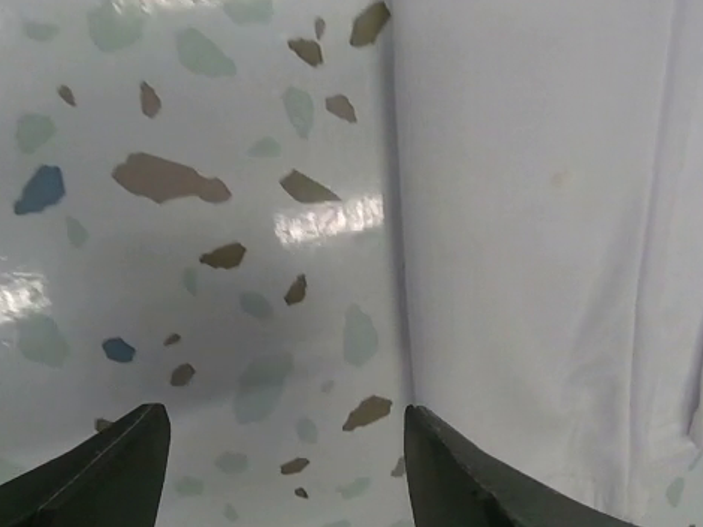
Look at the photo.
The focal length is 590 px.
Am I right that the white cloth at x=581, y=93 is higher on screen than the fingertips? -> Yes.
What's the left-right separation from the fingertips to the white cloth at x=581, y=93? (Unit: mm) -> 93 millimeters right, roughly.
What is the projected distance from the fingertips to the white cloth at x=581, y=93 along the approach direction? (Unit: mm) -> About 94 millimeters along the axis.
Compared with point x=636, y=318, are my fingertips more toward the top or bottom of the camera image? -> The fingertips are nearer the bottom of the camera image than point x=636, y=318.
